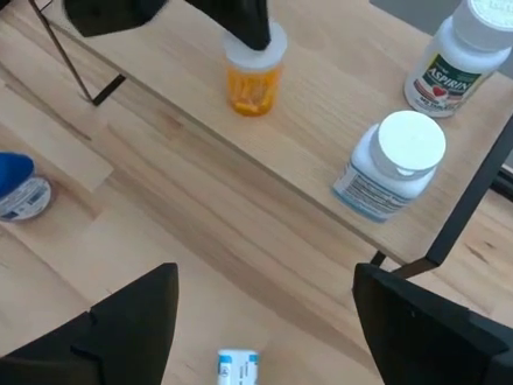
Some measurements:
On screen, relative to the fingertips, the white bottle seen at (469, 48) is higher.
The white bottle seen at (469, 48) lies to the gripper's right.
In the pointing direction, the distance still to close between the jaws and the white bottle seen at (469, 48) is 0.176 meters.
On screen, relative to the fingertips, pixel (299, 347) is lower.
